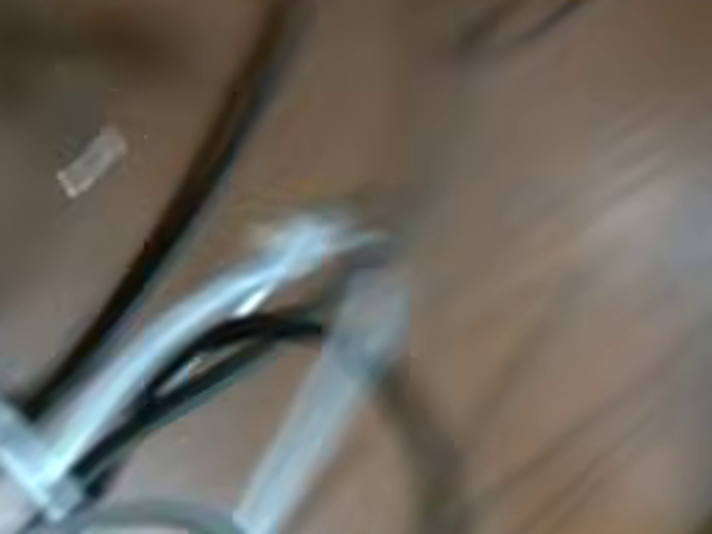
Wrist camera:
quick check: the point at 386,283 or the point at 48,6 closer to cam? Answer: The point at 48,6.
quick check: the point at 106,42 or the point at 696,325 closer to cam? Answer: The point at 106,42.
Say the depth of the point at 67,444. Answer: 20.1 centimetres.
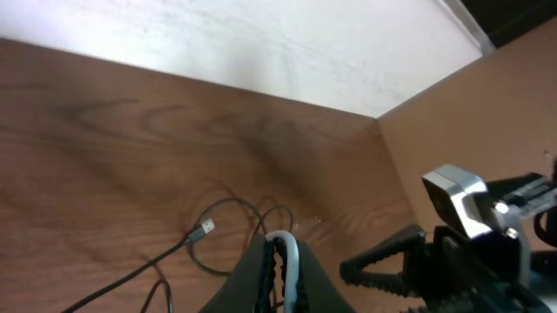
quick check: the point at 43,125 or the point at 266,116 closer to cam? Answer: The point at 43,125.
Say the depth of the point at 359,217. Answer: 69.9 centimetres.
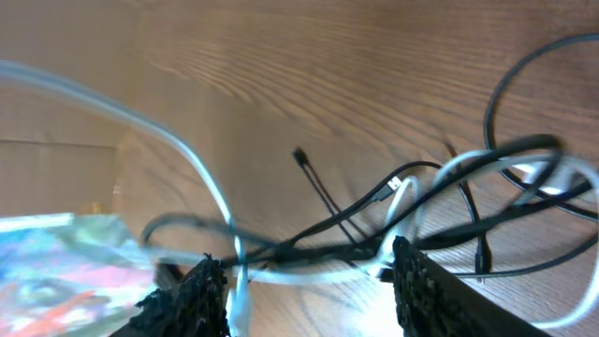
quick check: the point at 474,66 or the point at 250,217 closer to cam? Answer: The point at 474,66.
Say the depth of the point at 51,37. Answer: 68.6 centimetres.
